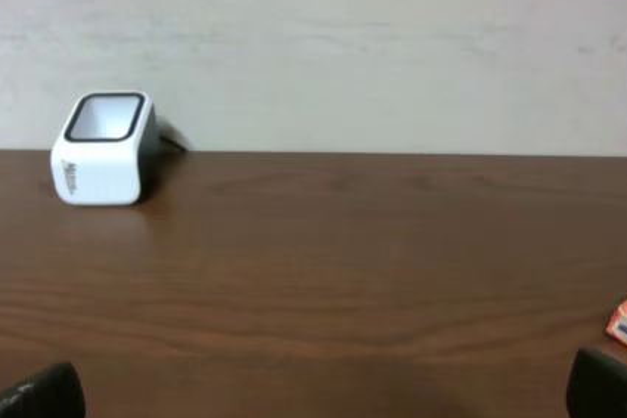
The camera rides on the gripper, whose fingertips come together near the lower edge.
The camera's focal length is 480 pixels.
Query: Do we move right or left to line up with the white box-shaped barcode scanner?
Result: left
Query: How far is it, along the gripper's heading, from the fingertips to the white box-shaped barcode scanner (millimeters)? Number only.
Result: 384
